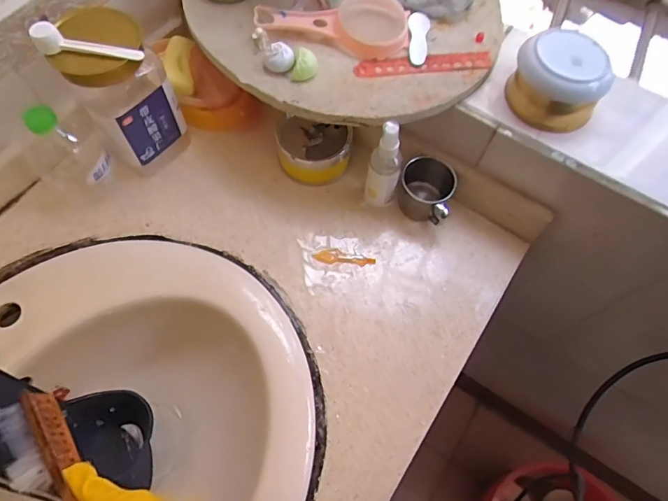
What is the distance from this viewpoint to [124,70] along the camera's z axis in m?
0.47

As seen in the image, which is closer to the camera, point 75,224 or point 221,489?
point 221,489

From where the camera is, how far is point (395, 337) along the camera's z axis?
1.728ft

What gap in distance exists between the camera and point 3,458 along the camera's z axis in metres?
0.34

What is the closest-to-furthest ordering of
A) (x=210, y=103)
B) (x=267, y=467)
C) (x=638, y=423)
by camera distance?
(x=267, y=467), (x=210, y=103), (x=638, y=423)

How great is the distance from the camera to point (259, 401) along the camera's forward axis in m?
0.49

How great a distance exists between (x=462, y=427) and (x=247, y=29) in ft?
3.90

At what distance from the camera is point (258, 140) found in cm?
62.4

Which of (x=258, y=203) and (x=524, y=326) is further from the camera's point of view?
(x=524, y=326)

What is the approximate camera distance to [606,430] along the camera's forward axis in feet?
3.12

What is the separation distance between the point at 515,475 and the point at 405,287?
0.78m

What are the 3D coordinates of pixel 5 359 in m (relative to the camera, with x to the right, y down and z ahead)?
(-0.356, 0.118, 0.482)

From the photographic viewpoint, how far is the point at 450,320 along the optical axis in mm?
538

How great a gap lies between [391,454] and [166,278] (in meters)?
0.32

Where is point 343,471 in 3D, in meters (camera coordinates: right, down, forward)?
(0.010, 0.230, 0.462)

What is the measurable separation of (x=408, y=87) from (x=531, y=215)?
224 millimetres

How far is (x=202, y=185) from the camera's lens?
60.3 centimetres

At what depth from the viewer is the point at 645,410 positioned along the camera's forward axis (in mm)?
782

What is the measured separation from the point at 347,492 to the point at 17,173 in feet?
1.82

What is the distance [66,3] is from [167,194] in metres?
0.24

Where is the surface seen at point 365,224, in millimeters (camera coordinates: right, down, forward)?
(41, -34, 580)

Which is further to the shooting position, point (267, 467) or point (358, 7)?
point (358, 7)

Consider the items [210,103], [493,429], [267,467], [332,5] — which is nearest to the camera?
[267,467]
